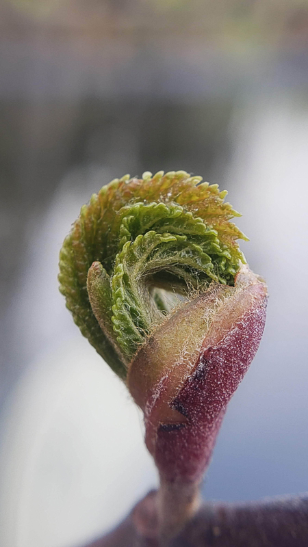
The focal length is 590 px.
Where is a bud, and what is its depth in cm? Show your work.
Location: (168, 313)
Edge pixels: (144, 174), (196, 507)
Size in the image = √((196 − 144)² + (507 − 174)²) = 337 px
True size ≈ 1.3 cm
Distance = focal length × true size ÷ size in the image = 590 × 1.3 ÷ 337 = 2.3 cm
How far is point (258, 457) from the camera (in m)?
0.037
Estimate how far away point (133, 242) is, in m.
0.023
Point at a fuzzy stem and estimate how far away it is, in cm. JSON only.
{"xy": [176, 507], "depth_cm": 2.8}
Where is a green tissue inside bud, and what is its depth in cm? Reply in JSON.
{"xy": [145, 257], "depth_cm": 2.3}
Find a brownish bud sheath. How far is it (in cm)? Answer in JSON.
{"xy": [196, 372], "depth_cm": 2.3}
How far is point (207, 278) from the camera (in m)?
0.024
